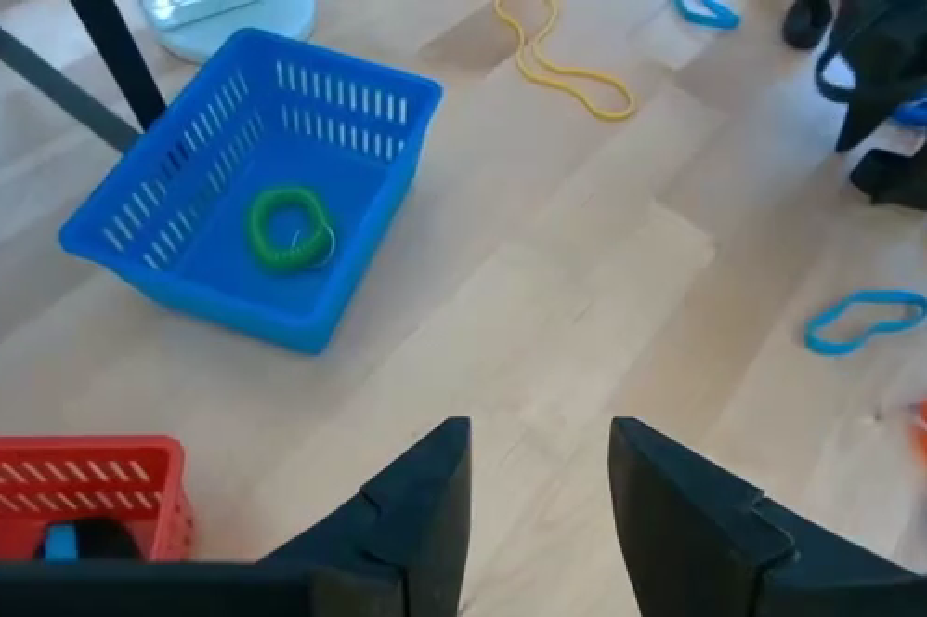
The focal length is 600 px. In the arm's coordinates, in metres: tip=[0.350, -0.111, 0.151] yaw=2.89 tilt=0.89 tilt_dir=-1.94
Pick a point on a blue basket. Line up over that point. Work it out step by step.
Blue basket: at (236, 186)
Going straight down, the gripper lands at: (454, 584)
Gap right in the image ~ -0.125 m
Gap up in the image ~ 0.199 m
Image right, in the arm's axes = (cos(yaw), sin(yaw)) = (cos(2.89), sin(2.89)) = (-0.969, 0.249)
Image up, in the arm's axes = (-sin(yaw), cos(yaw)) = (-0.249, -0.969)
Move = gap right * image right + gap up * image up = -0.125 * (-0.969, 0.249) + 0.199 * (-0.249, -0.969) = (0.072, -0.224) m
Goal = tip + move = (0.350, -0.111) + (0.072, -0.224) = (0.422, -0.335) m
Length of the move = sqrt(0.072**2 + (-0.224)**2) = 0.235 m
Lined up already (within 0.02 m)? 0.235 >= 0.02, so no
